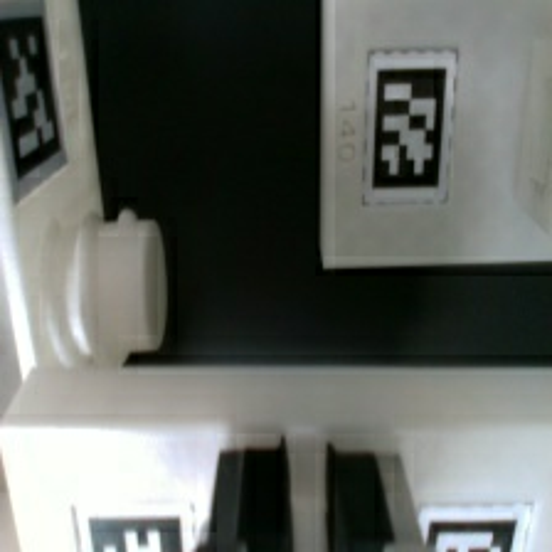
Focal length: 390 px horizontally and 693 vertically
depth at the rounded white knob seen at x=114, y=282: 0.098 m
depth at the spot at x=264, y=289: 0.140 m
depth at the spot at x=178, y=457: 0.075 m
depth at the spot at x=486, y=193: 0.120 m
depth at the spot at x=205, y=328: 0.143 m
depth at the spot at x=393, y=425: 0.073 m
